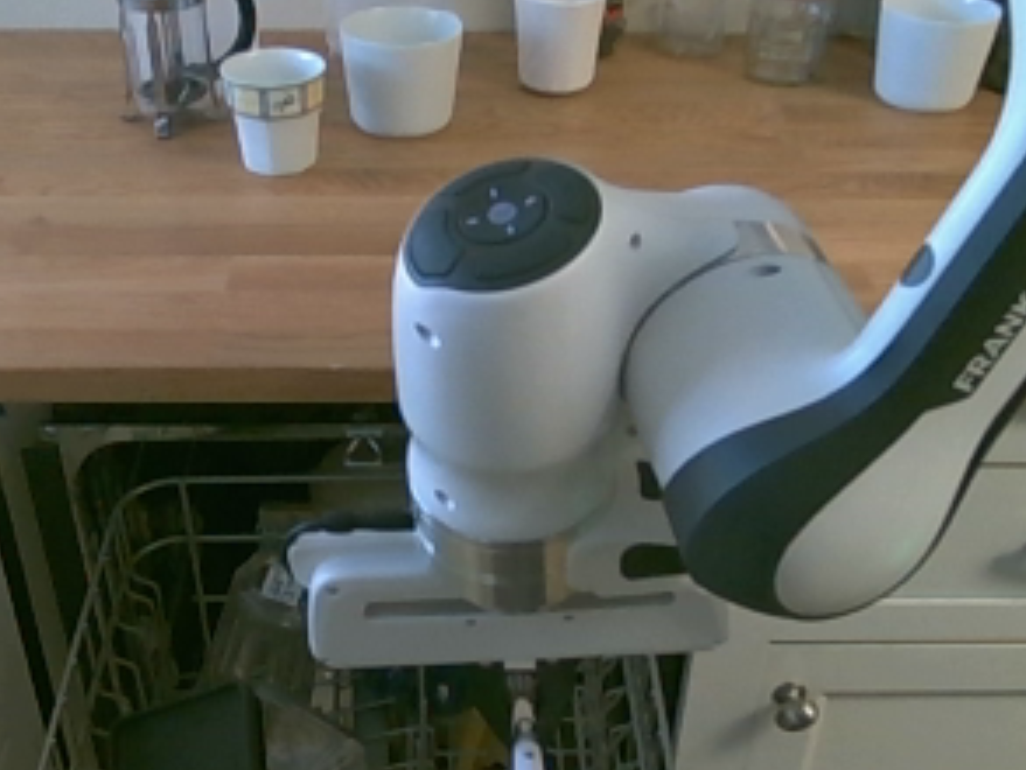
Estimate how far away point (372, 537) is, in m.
0.62
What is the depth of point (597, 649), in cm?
66.2
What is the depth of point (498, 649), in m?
0.66
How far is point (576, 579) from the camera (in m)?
0.59
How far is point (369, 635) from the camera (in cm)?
65.6
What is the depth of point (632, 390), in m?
0.53
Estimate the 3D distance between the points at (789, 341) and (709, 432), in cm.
4.3
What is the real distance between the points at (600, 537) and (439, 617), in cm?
10.2
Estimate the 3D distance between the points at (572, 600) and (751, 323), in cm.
18.5
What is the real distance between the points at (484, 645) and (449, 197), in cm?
23.5
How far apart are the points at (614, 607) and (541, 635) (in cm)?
3.9
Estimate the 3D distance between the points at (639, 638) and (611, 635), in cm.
1.4
